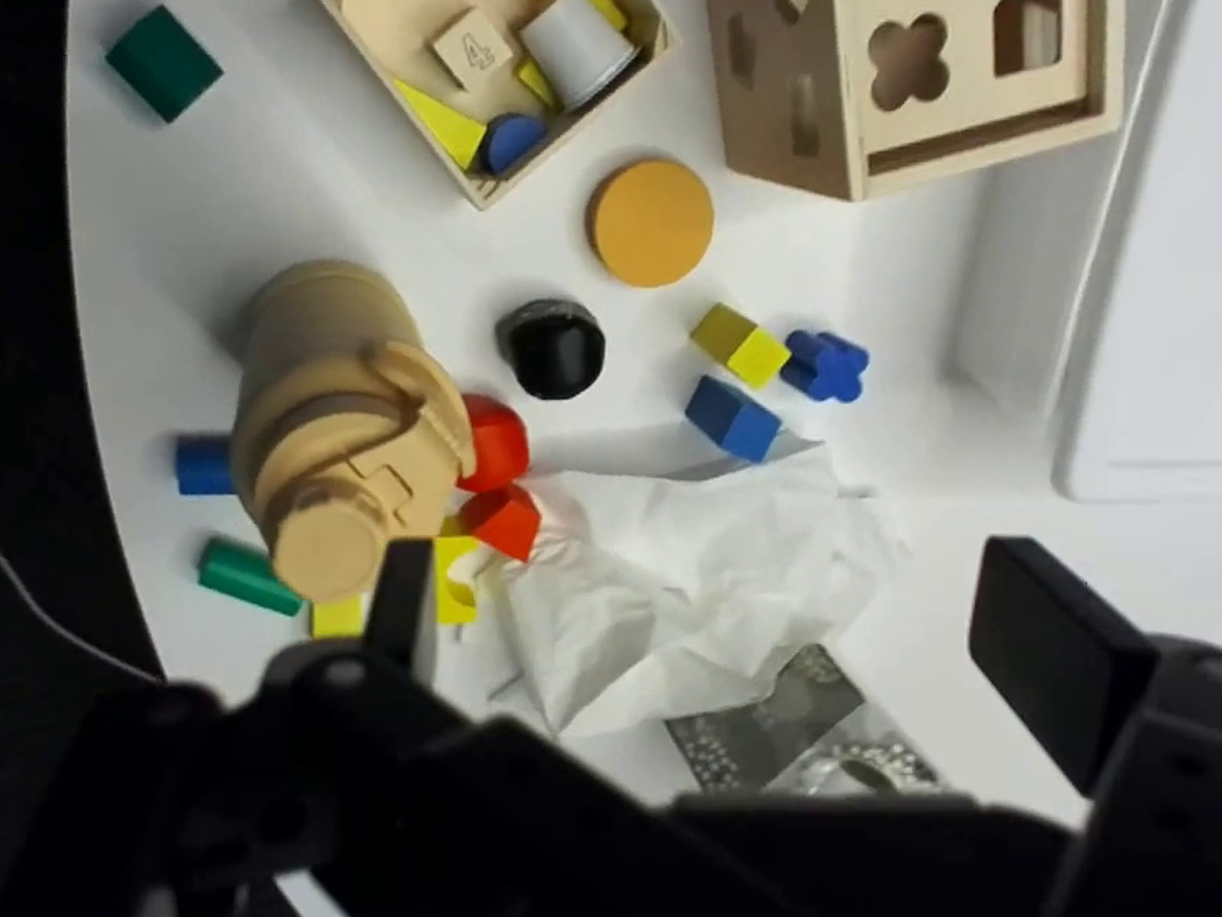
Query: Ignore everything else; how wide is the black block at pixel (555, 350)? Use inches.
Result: Around 2.1 in.
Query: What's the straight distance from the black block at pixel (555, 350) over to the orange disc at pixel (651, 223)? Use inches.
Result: Around 3.7 in.
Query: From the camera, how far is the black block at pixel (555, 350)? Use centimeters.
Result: Around 55.8 cm.
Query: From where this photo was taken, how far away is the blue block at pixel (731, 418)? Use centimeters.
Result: Around 58.4 cm.
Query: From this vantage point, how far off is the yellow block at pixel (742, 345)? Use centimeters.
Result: Around 56.6 cm.
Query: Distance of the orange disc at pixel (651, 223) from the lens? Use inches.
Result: Around 22.6 in.
